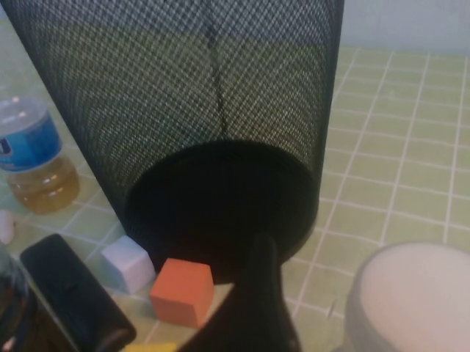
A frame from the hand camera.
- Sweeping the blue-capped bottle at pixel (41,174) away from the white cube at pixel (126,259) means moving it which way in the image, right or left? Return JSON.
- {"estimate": "left"}
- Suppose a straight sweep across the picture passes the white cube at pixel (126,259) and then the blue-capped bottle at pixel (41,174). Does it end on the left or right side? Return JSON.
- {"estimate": "left"}
